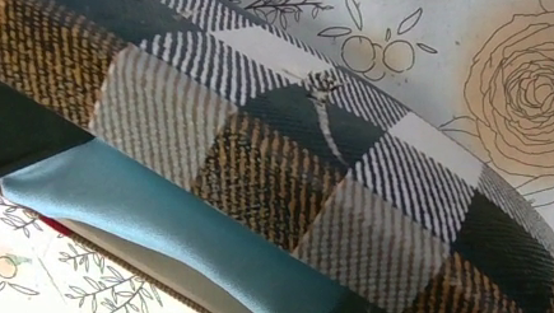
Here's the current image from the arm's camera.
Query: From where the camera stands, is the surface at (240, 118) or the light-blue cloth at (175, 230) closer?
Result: It's the surface at (240, 118).
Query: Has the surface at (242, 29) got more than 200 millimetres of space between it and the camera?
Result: no
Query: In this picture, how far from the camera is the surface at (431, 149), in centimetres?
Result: I'd estimate 9.1 centimetres.
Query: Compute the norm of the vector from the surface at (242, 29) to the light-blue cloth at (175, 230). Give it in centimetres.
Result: They're about 6.7 centimetres apart.
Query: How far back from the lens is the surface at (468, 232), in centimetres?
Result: It's about 8.2 centimetres away.
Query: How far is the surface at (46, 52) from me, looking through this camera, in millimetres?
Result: I'd say 81 millimetres.
